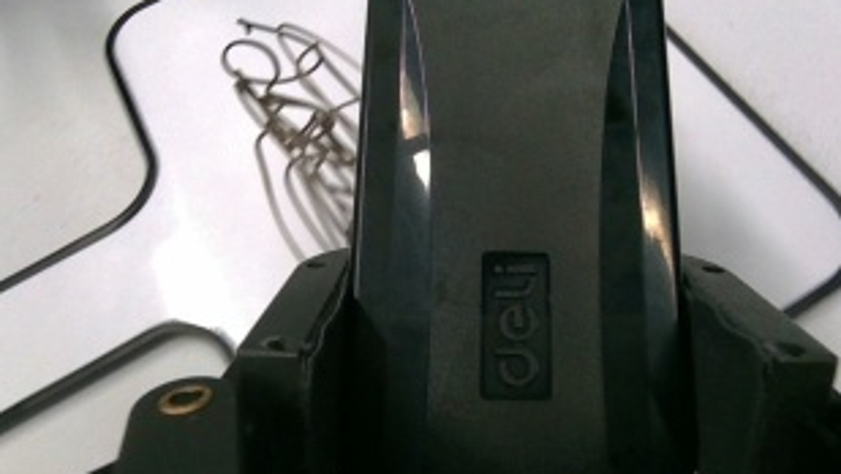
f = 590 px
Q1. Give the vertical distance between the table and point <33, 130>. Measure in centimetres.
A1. about 0.0 cm

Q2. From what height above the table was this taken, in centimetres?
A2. about 15.1 cm

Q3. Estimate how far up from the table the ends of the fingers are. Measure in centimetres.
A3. about 4.5 cm

